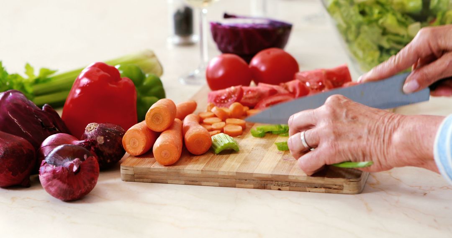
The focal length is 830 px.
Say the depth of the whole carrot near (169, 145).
Maybe 96.1 cm.
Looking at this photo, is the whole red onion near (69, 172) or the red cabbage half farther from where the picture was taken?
It's the red cabbage half.
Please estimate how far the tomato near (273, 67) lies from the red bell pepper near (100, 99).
Close to 31.8 cm.
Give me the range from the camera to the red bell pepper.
Roughly 108.1 cm.
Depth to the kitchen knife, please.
It's roughly 100.4 cm from the lens.
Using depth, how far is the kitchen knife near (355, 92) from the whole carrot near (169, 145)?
Roughly 23.5 cm.
